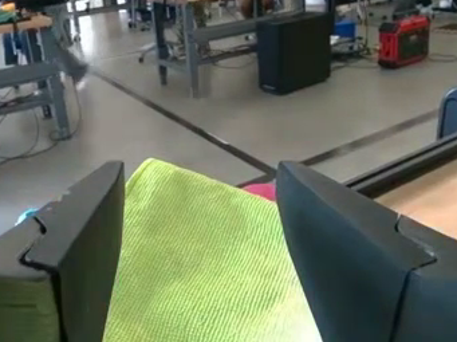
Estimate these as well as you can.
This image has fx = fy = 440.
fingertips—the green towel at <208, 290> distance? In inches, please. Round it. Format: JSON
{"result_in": 5}
